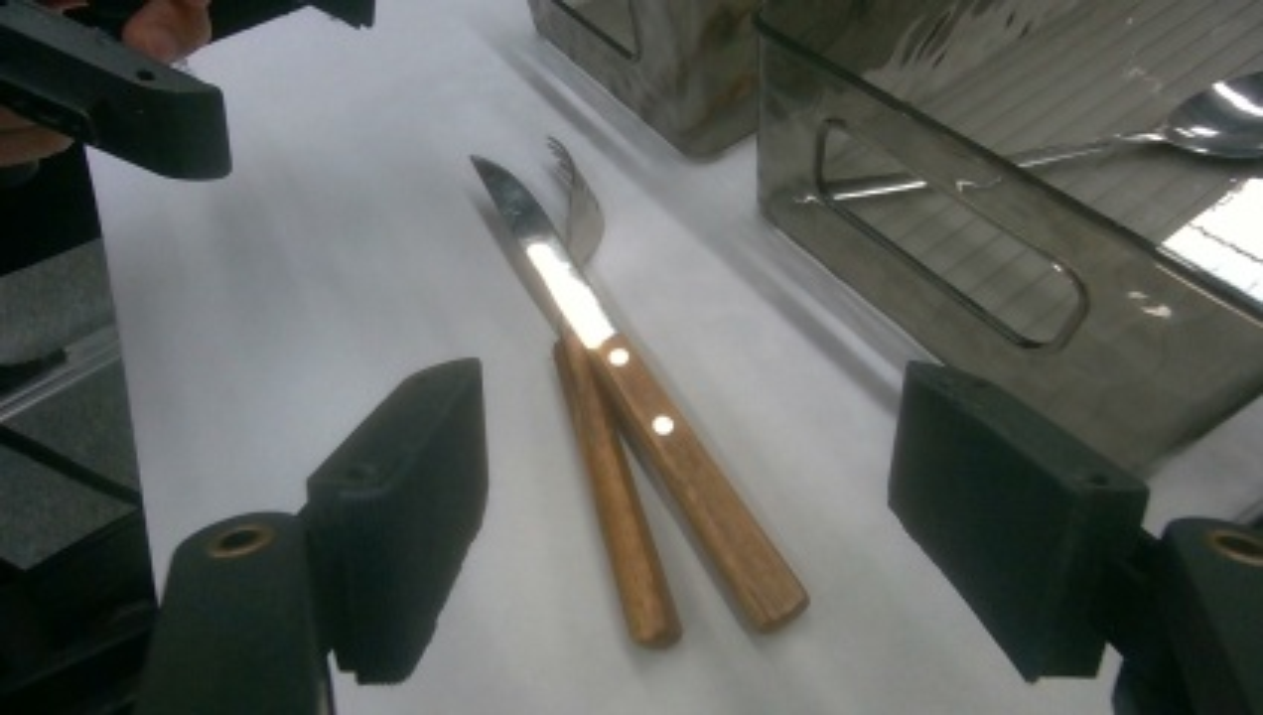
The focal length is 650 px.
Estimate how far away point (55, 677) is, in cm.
25.9
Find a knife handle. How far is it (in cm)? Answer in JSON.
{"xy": [764, 588], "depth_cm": 16.3}
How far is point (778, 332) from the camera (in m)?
0.217
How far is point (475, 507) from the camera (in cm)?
9.4
